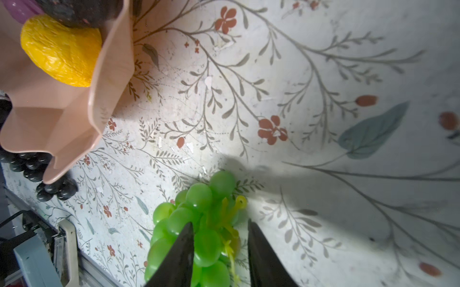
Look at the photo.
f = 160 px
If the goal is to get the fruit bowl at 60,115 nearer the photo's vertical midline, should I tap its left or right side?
Left.

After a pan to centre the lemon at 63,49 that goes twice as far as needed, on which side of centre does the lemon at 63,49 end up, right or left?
Right.

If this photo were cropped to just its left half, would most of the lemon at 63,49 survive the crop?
Yes.

